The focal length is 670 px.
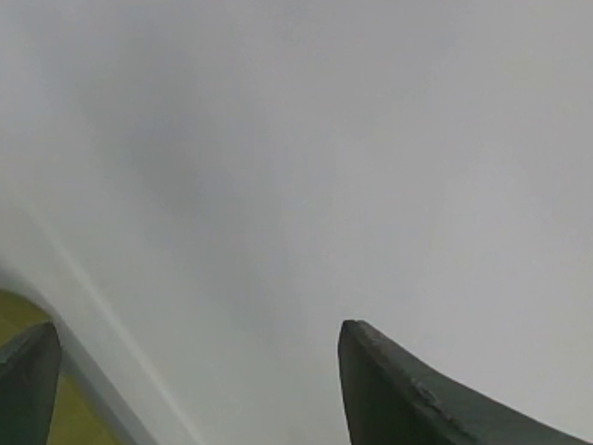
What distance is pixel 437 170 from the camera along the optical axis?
26.6 cm

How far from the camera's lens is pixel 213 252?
0.300 m

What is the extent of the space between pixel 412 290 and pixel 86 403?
165 millimetres

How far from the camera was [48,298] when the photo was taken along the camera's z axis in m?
0.328

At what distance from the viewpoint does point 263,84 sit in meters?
0.271

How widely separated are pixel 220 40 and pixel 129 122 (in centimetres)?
5.6

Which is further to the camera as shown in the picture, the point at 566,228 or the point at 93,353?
the point at 93,353

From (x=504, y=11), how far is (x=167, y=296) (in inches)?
7.31

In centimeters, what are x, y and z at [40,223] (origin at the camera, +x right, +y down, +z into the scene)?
(-12.8, 0.0, 31.6)

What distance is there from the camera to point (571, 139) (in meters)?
0.252

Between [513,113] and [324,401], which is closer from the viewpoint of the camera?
[513,113]

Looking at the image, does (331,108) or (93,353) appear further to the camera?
(93,353)

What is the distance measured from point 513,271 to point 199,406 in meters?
0.162

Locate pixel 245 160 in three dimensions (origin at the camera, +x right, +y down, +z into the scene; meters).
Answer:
(-0.022, -0.026, 0.283)

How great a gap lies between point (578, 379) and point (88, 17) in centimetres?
25.2

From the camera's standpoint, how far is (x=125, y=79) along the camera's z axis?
0.930 ft

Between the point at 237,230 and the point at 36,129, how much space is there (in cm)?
10.7

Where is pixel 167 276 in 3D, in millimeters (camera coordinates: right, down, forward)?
(-62, 26, 309)

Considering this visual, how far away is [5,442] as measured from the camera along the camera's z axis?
10.1 cm

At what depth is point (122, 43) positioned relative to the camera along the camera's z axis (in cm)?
27.9

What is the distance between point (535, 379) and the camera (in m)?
0.282
